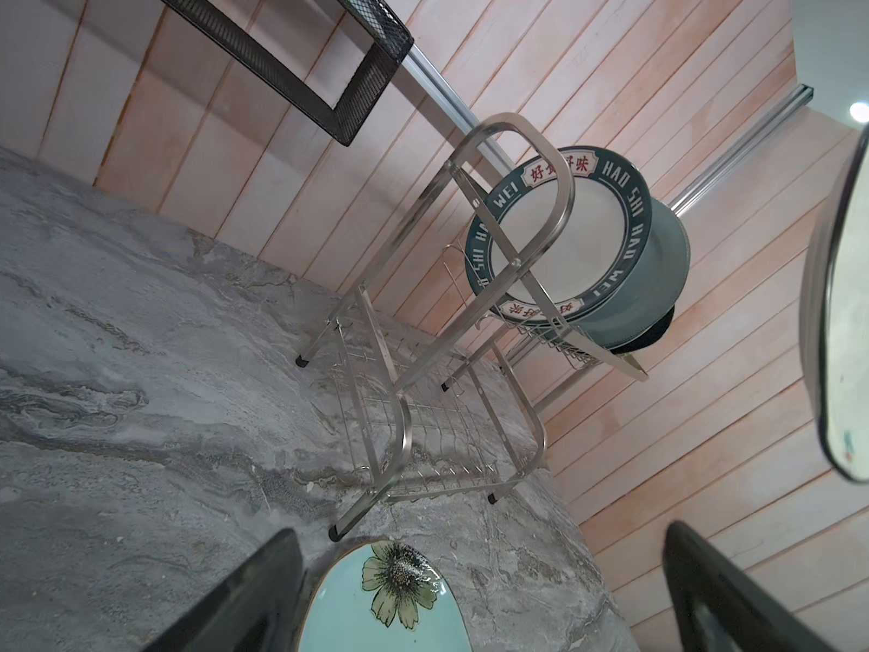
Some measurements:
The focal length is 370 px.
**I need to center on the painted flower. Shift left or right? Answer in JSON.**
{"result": "left"}

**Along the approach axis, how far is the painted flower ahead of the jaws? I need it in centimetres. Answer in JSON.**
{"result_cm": 18.7}

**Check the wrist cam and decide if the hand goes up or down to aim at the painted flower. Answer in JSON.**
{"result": "down"}

